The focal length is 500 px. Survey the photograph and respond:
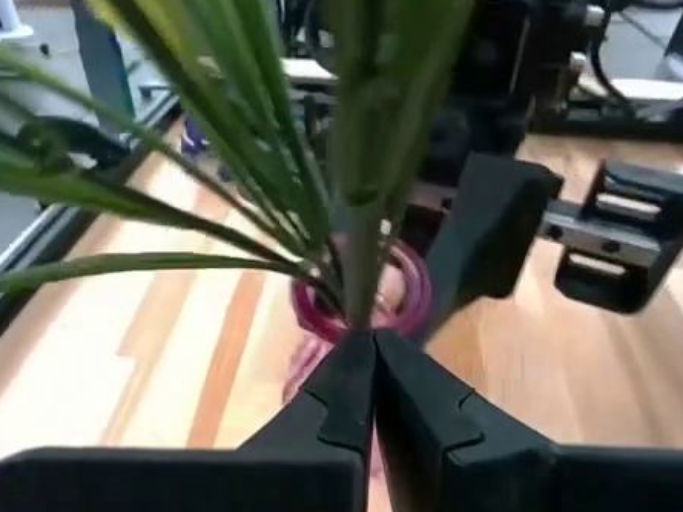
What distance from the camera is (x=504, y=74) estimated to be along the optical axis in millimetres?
183

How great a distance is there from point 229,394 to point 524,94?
0.653 ft

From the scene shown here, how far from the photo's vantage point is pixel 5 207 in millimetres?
1873

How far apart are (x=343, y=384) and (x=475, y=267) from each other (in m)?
0.107

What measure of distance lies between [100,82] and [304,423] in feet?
5.432

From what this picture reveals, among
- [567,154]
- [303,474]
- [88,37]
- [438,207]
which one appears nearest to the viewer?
[303,474]

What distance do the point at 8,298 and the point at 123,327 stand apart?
0.242 ft

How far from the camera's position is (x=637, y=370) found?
28.6cm

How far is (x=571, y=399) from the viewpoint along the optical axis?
0.267 metres

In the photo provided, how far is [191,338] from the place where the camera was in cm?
29.1

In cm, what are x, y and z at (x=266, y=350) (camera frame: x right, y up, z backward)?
(-4.4, -5.5, -28.6)

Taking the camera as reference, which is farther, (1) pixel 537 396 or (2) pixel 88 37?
(2) pixel 88 37

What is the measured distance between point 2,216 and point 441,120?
82.13 inches

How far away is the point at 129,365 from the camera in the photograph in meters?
0.273

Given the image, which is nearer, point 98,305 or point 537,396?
point 537,396

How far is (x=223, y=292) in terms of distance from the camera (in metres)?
0.324

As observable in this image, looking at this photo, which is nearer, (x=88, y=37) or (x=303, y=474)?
(x=303, y=474)

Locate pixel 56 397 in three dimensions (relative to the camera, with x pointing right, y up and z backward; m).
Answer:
(-0.149, -0.074, -0.253)

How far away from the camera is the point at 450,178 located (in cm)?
19.8

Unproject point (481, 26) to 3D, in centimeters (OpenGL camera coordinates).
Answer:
(4.8, 8.0, -17.4)

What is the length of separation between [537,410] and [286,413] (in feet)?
0.761

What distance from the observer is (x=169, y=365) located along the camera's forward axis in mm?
274

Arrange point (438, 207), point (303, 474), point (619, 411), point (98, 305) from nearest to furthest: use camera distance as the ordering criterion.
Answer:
point (303, 474), point (438, 207), point (619, 411), point (98, 305)
